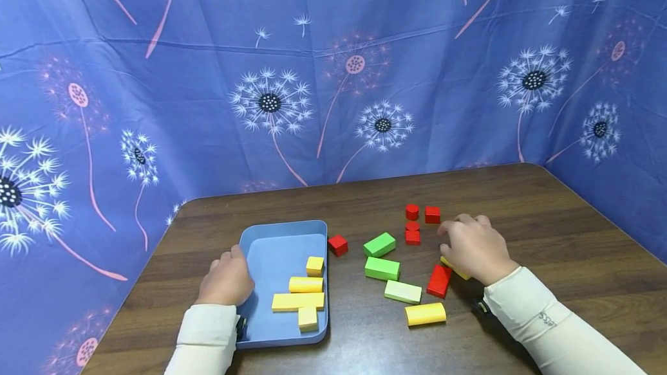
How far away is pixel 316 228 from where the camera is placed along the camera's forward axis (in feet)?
2.22

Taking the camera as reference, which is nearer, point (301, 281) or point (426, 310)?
point (426, 310)

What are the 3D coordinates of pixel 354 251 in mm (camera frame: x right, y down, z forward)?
(45, 151, 651)

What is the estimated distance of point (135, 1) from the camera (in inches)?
20.49

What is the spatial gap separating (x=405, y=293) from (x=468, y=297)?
0.359 feet

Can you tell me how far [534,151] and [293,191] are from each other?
710mm

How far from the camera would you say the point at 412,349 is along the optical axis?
18.56 inches

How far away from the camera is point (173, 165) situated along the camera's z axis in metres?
0.76

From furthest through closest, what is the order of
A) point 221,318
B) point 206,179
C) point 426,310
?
1. point 206,179
2. point 426,310
3. point 221,318

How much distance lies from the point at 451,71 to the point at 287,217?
0.55 metres

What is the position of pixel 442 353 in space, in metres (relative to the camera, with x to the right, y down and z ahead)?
(0.163, 0.275, 0.462)

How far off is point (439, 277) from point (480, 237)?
0.13 metres

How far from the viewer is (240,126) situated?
2.303 feet

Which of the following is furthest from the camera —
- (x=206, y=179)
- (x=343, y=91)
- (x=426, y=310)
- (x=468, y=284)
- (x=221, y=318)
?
(x=206, y=179)

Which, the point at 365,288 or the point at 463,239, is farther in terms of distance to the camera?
the point at 365,288

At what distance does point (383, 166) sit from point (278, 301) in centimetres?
47.5

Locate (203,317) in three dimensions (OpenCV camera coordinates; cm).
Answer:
(-18.4, 20.3, 44.0)

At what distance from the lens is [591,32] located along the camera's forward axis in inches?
25.17

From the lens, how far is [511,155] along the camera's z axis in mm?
842

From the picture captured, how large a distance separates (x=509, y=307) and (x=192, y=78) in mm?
719

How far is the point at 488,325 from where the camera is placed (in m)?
0.49

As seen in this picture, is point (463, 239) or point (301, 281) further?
point (301, 281)

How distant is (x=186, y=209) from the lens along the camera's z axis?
2.740 ft
